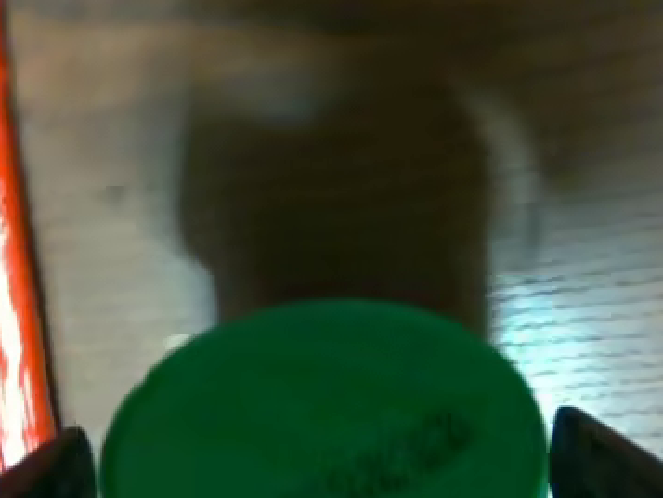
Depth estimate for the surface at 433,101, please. From the viewpoint of this photo, the surface at 433,101 is 10.2cm away.
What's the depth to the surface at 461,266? The distance between the lens and the surface at 461,266 is 11.5cm.
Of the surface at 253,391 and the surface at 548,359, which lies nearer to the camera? Comparing the surface at 253,391 with the surface at 548,359, the nearer to the camera is the surface at 253,391.
